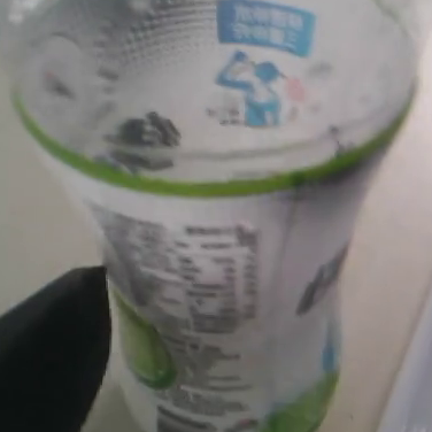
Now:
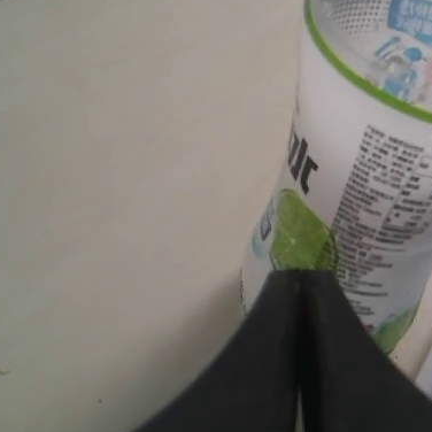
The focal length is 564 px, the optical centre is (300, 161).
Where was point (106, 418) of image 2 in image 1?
out of view
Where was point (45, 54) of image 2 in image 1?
out of view
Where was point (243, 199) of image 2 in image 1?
hidden
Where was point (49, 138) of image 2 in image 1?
out of view
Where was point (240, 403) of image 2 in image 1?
on the gripper
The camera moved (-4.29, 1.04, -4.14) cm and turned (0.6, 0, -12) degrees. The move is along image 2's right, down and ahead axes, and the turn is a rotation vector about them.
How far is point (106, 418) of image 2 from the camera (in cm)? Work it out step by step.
Same point in image 1: out of view, so can't triangulate
Depth ~ 19.4 cm
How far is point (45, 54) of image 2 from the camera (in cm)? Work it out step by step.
Same point in image 1: out of view, so can't triangulate
Depth ~ 31.5 cm
